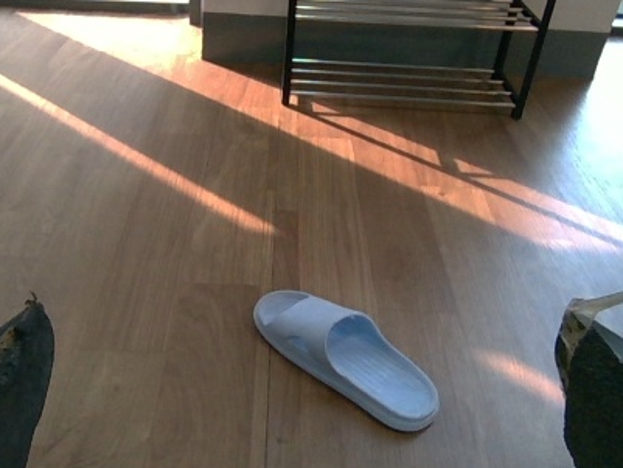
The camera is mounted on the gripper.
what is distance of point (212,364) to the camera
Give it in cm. It's about 71.8 cm away.
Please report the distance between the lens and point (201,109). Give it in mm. 1217 mm.
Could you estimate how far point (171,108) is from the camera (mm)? Depth: 1214 mm.
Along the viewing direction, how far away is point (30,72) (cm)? Roughly 130.5 cm.
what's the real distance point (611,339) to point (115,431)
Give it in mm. They're about 625 mm apart.
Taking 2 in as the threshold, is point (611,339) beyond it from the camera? yes
